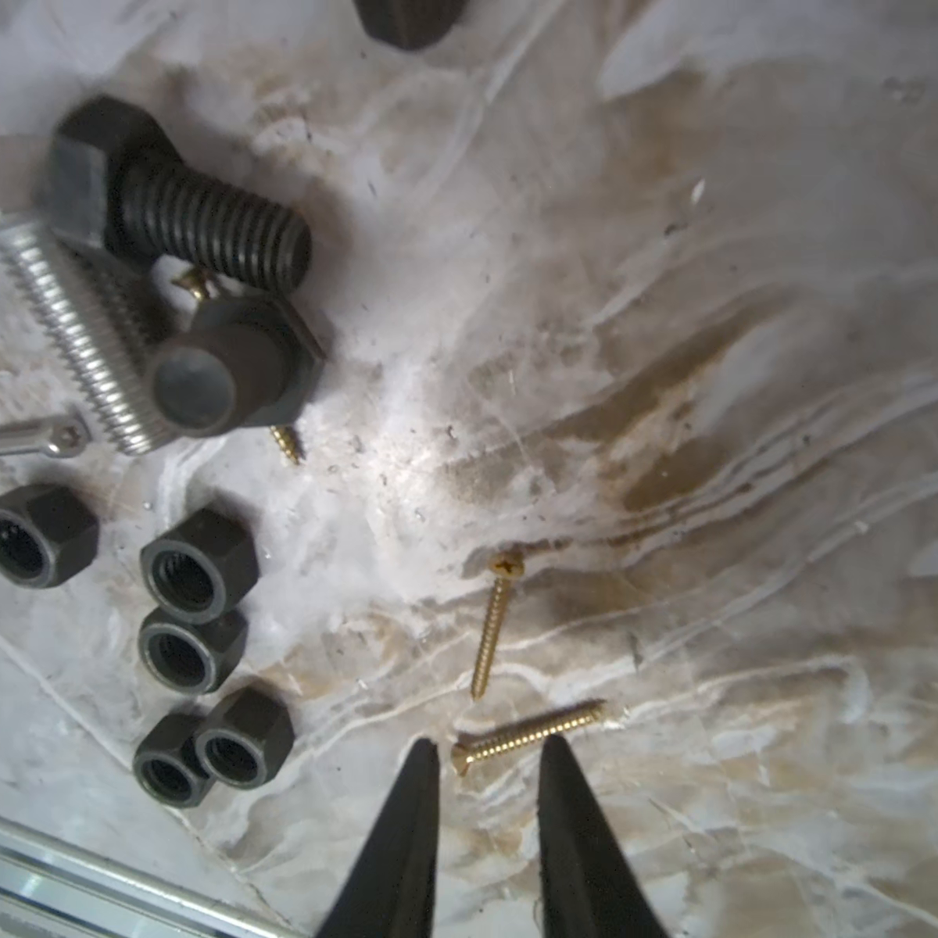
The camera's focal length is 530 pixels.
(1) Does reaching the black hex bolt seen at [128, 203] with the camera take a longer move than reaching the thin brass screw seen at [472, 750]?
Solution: no
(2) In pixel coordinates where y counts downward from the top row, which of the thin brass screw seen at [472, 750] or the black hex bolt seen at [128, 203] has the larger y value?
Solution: the thin brass screw
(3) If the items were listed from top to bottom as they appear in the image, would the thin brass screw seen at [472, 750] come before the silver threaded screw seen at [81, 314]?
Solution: no
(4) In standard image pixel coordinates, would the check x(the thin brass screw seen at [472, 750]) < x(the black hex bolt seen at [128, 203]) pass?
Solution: no
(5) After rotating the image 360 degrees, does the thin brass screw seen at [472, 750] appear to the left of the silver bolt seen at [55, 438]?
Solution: no
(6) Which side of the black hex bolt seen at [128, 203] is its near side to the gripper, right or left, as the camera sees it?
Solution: right
